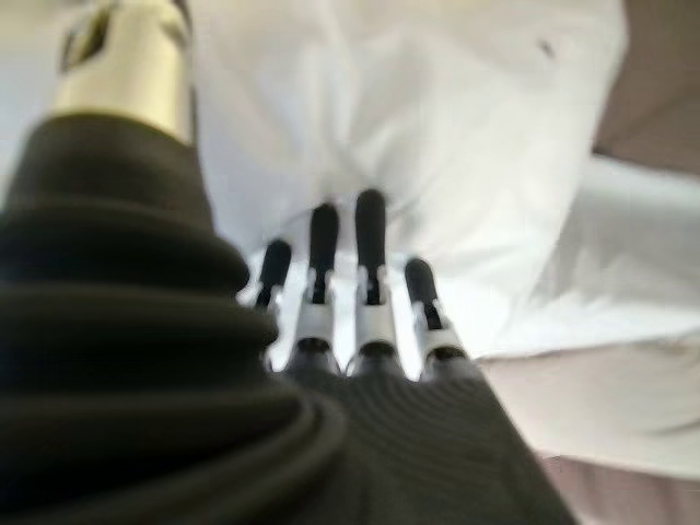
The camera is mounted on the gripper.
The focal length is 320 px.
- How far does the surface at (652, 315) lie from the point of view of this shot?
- I'd say 0.314 meters.
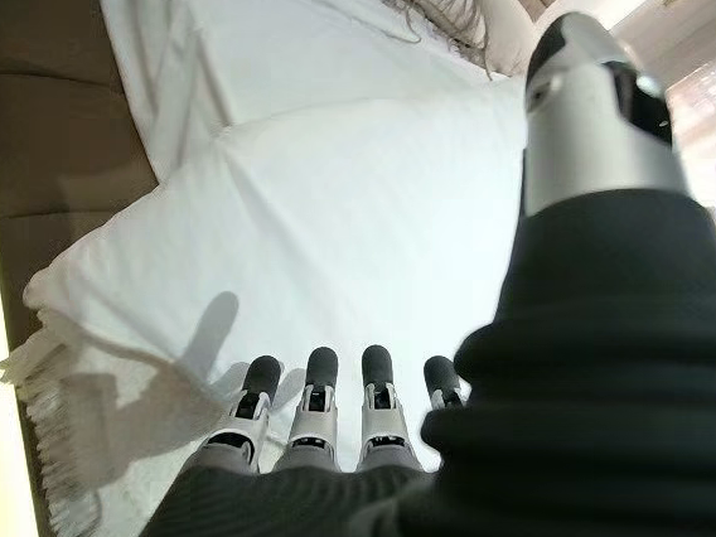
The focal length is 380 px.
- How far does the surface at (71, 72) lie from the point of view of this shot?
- I'd say 0.502 meters.
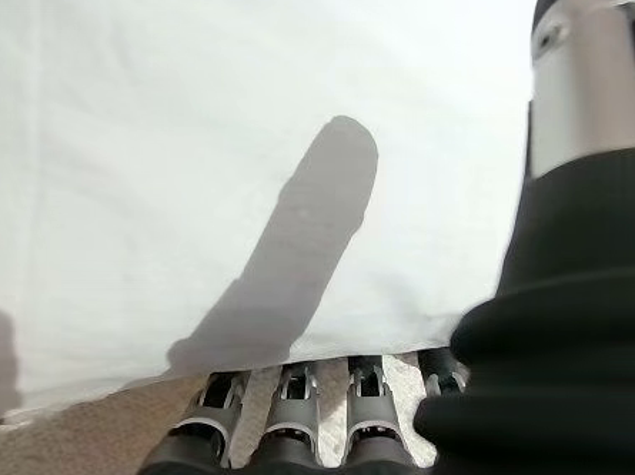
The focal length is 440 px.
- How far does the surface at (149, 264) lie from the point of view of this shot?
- I'd say 0.116 meters.
